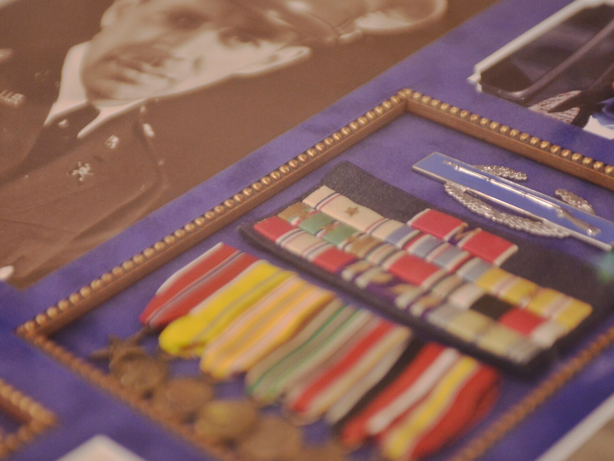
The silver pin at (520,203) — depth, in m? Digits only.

0.465

